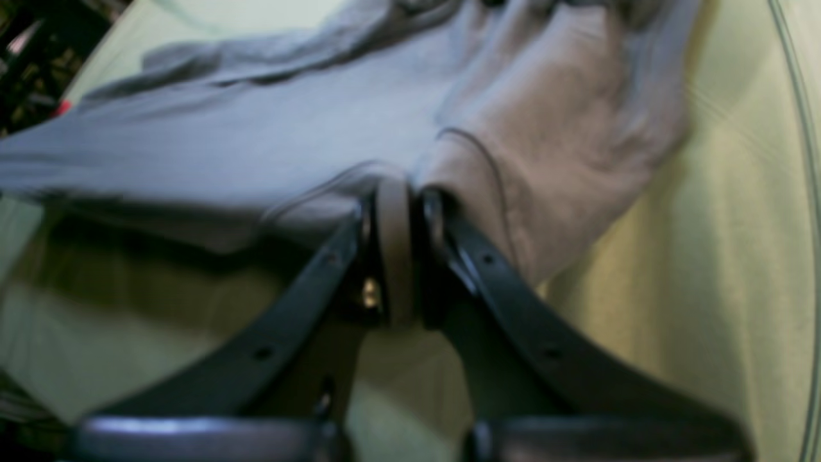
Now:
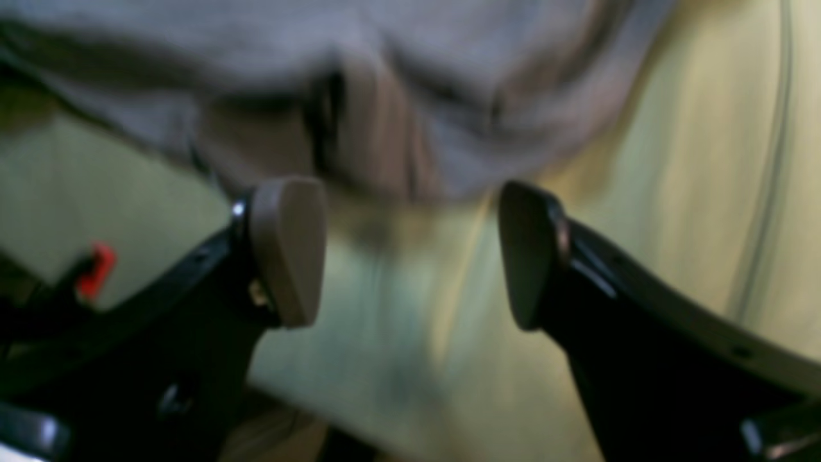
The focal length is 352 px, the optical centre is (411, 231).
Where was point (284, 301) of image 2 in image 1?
on the gripper
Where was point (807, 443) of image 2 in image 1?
on the gripper
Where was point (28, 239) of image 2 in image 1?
[87, 399]
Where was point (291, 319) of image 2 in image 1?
on the gripper
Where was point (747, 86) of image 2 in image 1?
[764, 147]
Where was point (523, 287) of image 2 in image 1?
on the gripper
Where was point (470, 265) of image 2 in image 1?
hidden
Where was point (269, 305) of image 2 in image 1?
on the gripper
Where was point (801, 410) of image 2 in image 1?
on the gripper
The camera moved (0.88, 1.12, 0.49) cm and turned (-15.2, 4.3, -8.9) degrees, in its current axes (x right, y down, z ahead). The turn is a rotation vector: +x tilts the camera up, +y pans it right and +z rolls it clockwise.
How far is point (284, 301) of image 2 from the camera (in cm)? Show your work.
In image 1: it moves with the camera, so can't triangulate
Depth by eye ≈ 8.6 cm
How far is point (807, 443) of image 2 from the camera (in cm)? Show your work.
In image 1: it moves with the camera, so can't triangulate
Depth by eye ≈ 4.0 cm
